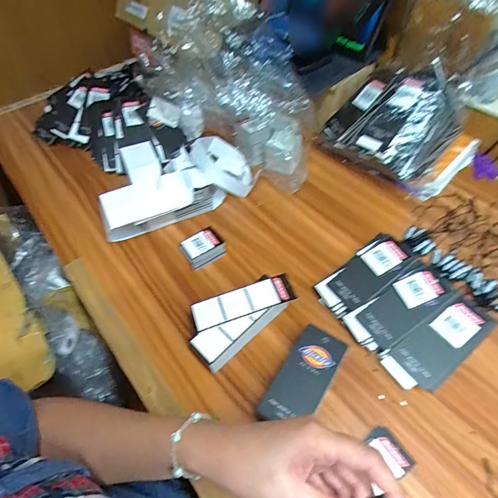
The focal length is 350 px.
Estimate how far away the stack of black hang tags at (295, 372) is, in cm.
36.6
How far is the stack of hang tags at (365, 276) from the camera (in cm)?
43.5
